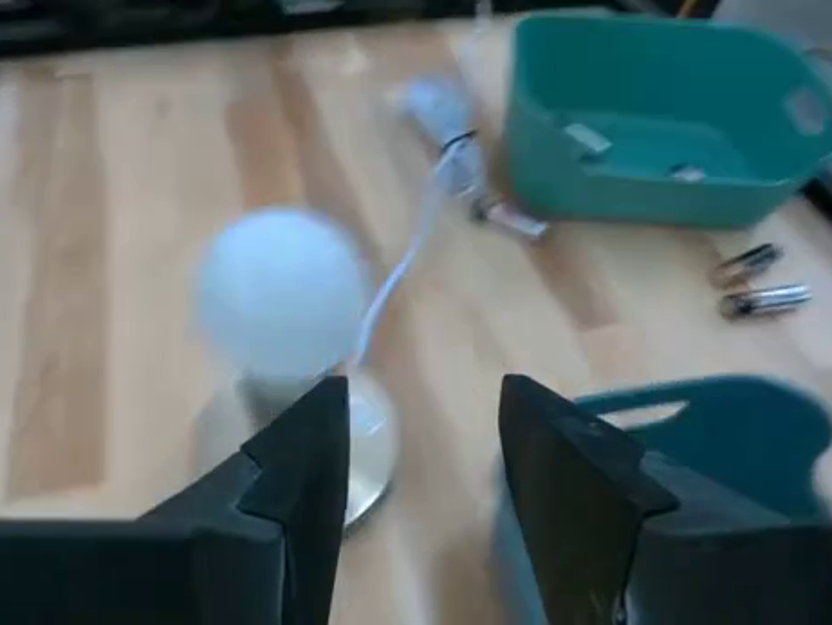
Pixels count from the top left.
**How far ahead along the tool axis is the black-and-silver battery at pixel (780,298) from the TCP? Round it.**
24 cm

**The black-and-silver battery at pixel (780,298) is on the left or the right of the end effector?**
Right

